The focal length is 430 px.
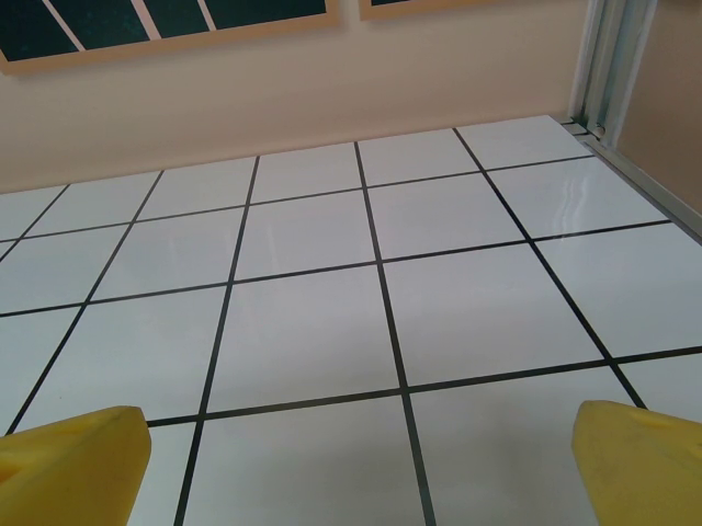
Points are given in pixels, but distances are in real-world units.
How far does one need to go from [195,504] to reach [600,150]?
41.0 centimetres

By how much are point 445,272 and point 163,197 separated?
10.66 inches

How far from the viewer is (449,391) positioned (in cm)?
20.5

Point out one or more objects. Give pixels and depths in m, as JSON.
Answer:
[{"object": "metal post", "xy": [606, 65], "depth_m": 0.427}]

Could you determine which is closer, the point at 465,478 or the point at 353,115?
the point at 465,478

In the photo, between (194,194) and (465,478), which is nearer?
(465,478)

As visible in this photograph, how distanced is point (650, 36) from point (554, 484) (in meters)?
0.415

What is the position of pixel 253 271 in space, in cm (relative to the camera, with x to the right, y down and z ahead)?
(-6.6, 0.2, 29.5)

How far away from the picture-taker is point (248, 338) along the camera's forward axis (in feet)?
0.813

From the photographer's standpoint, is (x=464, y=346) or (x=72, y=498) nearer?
(x=72, y=498)

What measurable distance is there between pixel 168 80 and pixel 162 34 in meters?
0.042

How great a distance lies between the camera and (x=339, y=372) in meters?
0.222

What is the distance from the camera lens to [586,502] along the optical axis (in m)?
0.161

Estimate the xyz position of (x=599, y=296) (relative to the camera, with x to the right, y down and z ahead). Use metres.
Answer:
(0.139, 0.016, 0.240)

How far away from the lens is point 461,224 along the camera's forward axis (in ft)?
1.010

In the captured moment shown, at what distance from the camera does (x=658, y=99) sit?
389 millimetres

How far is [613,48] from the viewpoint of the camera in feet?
1.364

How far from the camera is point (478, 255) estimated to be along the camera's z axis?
0.279 meters
